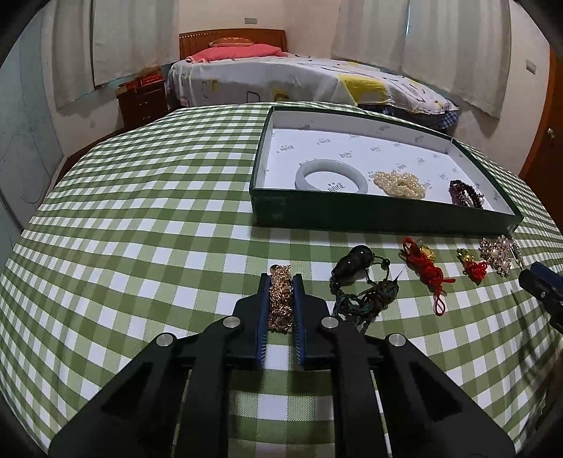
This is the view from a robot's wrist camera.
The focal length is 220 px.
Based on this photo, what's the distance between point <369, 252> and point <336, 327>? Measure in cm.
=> 8
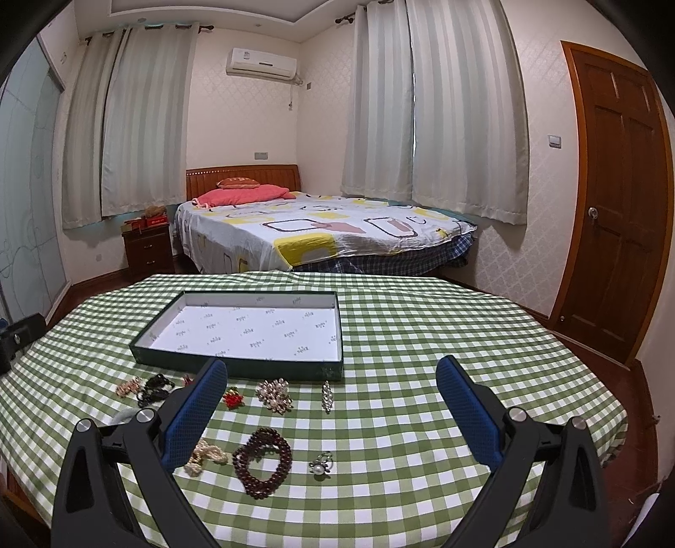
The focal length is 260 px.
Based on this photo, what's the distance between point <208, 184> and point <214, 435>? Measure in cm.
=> 267
